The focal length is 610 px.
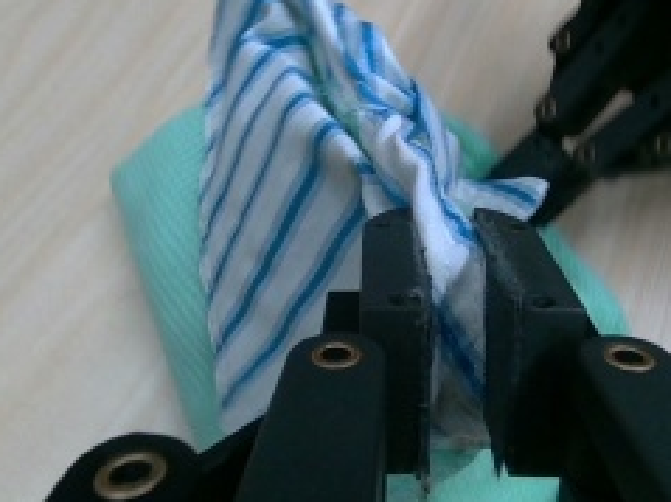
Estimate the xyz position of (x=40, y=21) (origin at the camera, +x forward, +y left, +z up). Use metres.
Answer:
(0.277, 0.130, 0.102)

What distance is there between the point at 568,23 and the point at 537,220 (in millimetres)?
64

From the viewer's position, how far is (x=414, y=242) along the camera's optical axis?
95 millimetres

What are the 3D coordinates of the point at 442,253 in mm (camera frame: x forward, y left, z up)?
(98, -18, 0)

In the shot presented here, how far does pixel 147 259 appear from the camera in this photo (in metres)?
0.206

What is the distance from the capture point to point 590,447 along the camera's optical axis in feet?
0.225

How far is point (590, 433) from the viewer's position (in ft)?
0.215

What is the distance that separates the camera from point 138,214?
213 mm

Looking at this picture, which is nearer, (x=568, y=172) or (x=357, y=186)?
(x=357, y=186)

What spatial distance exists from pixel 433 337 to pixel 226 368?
96 mm

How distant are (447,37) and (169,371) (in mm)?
185

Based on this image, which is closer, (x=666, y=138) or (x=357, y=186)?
(x=357, y=186)

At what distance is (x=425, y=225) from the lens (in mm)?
103

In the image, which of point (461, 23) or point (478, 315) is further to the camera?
point (461, 23)

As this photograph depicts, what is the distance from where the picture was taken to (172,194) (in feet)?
0.688

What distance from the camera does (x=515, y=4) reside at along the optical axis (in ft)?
0.926
